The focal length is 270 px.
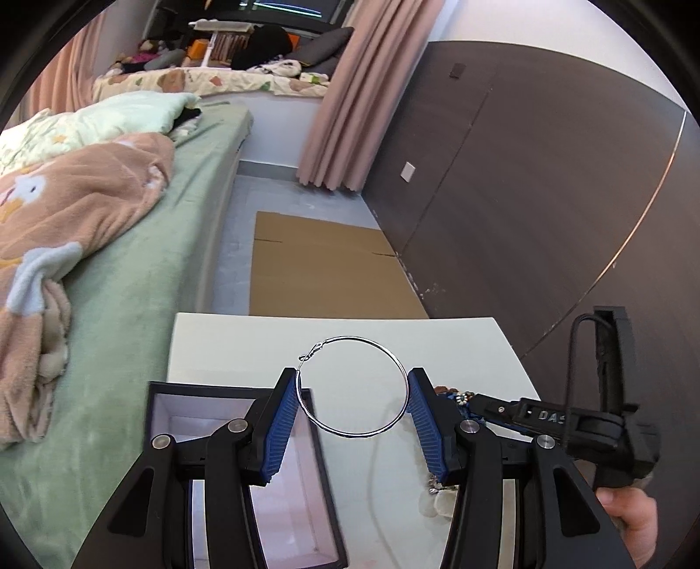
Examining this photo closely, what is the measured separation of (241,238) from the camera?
101.8 centimetres

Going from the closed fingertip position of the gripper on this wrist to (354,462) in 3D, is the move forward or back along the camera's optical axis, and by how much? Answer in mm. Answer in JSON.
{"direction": "forward", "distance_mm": 59}

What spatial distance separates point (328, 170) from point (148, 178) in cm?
127.6

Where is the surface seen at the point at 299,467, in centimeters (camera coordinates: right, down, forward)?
(-3.8, 11.8, 16.7)

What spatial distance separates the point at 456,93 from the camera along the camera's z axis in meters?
0.86

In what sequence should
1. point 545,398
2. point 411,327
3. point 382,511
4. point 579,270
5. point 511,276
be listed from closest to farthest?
1. point 382,511
2. point 411,327
3. point 579,270
4. point 545,398
5. point 511,276

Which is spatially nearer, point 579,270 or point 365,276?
point 579,270

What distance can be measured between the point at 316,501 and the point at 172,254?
0.31 meters

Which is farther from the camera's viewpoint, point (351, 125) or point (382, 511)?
point (351, 125)

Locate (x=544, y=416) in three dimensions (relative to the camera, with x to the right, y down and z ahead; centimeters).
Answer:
(12.8, 7.5, 13.4)

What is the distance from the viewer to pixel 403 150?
4.107 feet

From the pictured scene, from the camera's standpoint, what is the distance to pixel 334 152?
134.9cm

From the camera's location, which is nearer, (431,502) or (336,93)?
(431,502)

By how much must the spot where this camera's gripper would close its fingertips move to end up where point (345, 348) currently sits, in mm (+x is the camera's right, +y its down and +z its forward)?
(-6, 9, 136)

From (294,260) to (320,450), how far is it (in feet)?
3.12

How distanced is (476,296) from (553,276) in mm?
296

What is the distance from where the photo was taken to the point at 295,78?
44.16 inches

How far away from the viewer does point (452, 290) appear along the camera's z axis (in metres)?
0.95

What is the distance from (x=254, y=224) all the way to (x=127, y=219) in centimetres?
89.4

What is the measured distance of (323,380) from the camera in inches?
9.20

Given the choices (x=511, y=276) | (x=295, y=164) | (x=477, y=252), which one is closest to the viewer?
(x=511, y=276)

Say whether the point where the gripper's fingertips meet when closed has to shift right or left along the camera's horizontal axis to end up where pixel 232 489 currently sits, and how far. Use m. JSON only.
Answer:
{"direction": "left", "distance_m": 0.028}

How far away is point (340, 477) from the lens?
17.7cm

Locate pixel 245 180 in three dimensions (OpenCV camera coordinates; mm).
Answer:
(-629, -731, 1378)

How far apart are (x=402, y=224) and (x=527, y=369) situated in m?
0.89

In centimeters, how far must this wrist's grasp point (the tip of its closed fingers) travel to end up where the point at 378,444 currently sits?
11.7

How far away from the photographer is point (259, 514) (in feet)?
0.44
